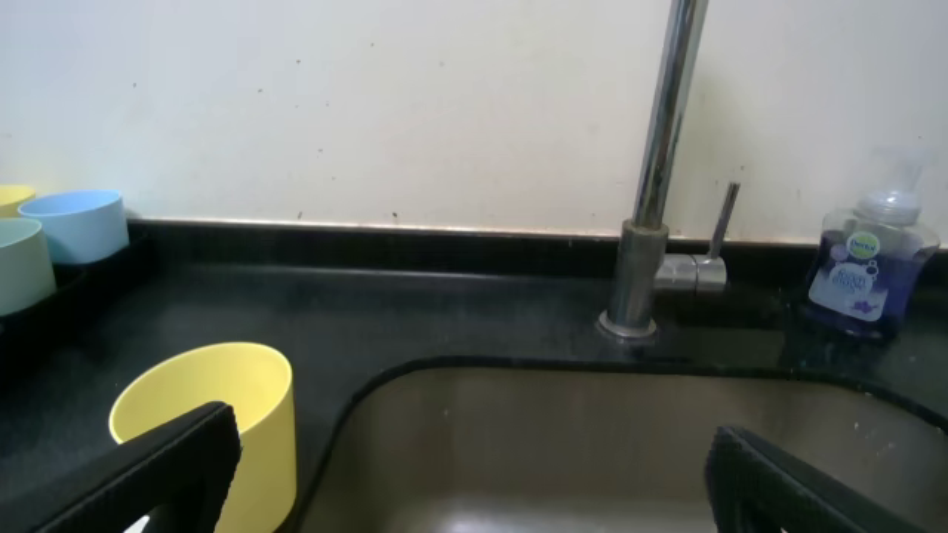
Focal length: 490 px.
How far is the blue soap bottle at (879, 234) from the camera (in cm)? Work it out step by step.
Real span ≈ 16.1 cm
Edge pixels: (835, 329), (918, 154)
Apparent span = √((918 − 835)² + (329 − 154)²) = 194 px
Depth = focal length × real span / apparent span = 490 × 16.1 / 194 = 40.7 cm
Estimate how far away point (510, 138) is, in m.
0.466
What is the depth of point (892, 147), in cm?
46.5
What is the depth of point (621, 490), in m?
0.442
